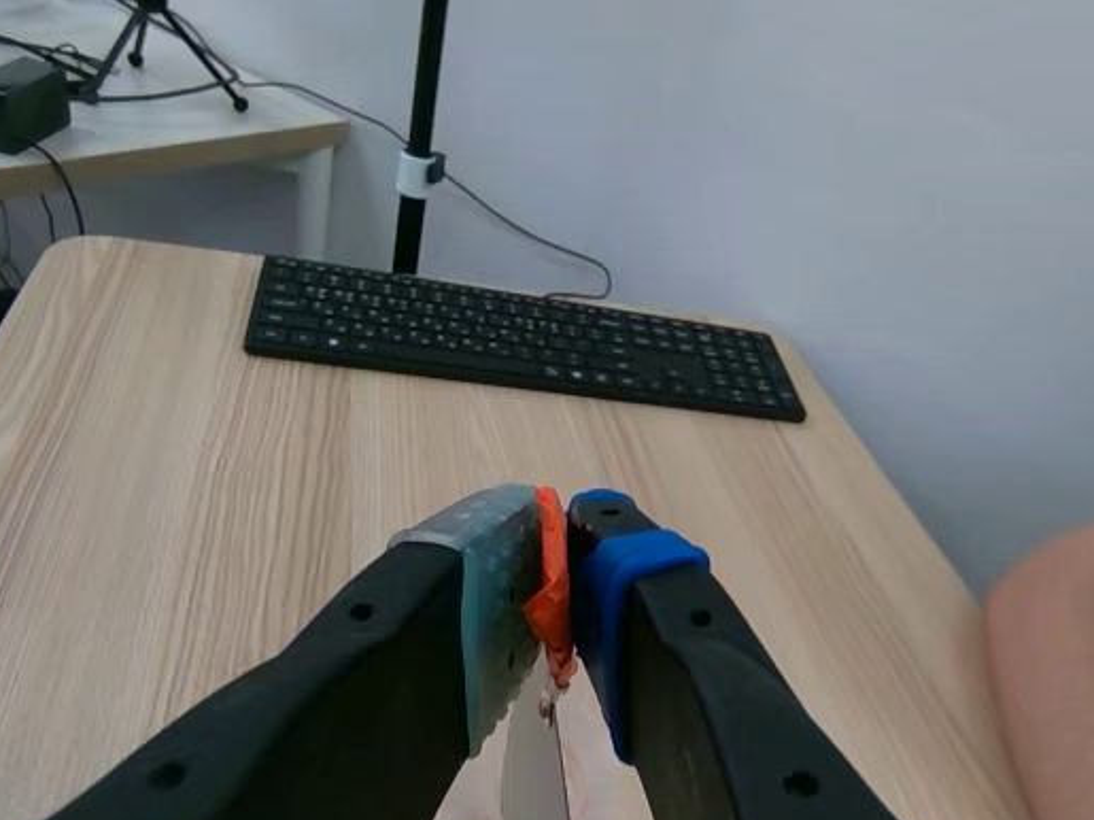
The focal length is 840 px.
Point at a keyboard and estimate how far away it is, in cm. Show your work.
Pixel: (517, 336)
Endpoints: (251, 304), (788, 372)
Span in the image = √((788 − 251)² + (372 − 304)²) = 541 px
True span ≈ 41.6 cm
Distance = focal length × true span / span in the image = 840 × 41.6 / 541 = 64.6 cm
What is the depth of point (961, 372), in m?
0.741
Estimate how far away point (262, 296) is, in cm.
57.2
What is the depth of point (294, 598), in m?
0.403
